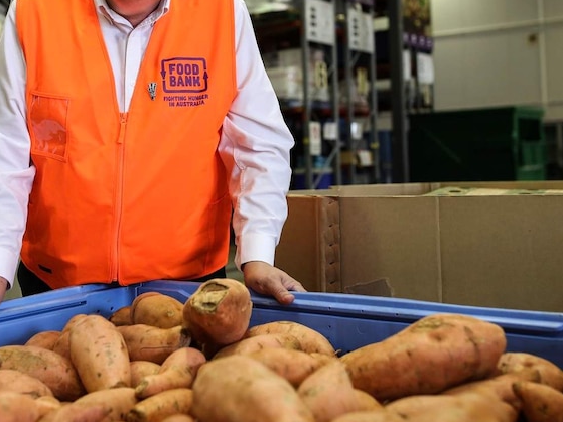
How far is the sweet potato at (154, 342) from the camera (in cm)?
132.7
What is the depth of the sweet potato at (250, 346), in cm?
122.9
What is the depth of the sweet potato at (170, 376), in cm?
115.1
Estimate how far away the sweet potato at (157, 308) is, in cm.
144.9
